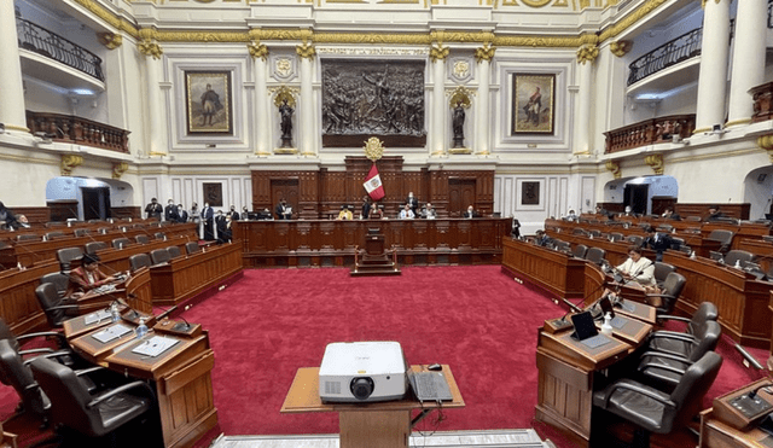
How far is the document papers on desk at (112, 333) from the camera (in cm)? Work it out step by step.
Endpoints: (96, 340), (128, 325)
Actual size ≈ 27.6 cm
Apparent size = sqrt((128 - 96)^2 + (340 - 325)^2) = 35 px
Focal length ≈ 360 px
Depth = focal length * actual size / apparent size = 360 * 27.6 / 35 = 283.9 cm
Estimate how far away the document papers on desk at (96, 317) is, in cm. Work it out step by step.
Endpoints: (84, 319), (111, 313)
Actual size ≈ 24.4 cm
Apparent size = sqrt((111 - 84)^2 + (319 - 313)^2) = 28 px
Depth = focal length * actual size / apparent size = 360 * 24.4 / 28 = 313.7 cm
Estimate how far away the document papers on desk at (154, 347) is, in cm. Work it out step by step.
Endpoints: (131, 351), (178, 340)
Actual size ≈ 35.2 cm
Apparent size = sqrt((178 - 131)^2 + (351 - 340)^2) = 48 px
Depth = focal length * actual size / apparent size = 360 * 35.2 / 48 = 264.0 cm
